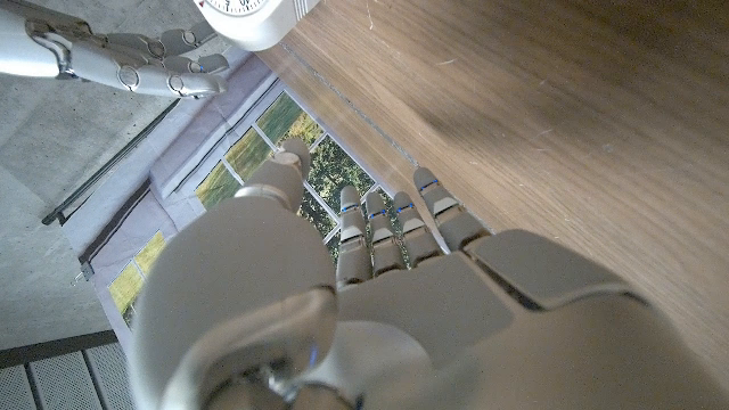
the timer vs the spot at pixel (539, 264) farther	the timer
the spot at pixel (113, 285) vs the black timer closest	not in view
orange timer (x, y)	not in frame
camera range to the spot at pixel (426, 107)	21.6 cm
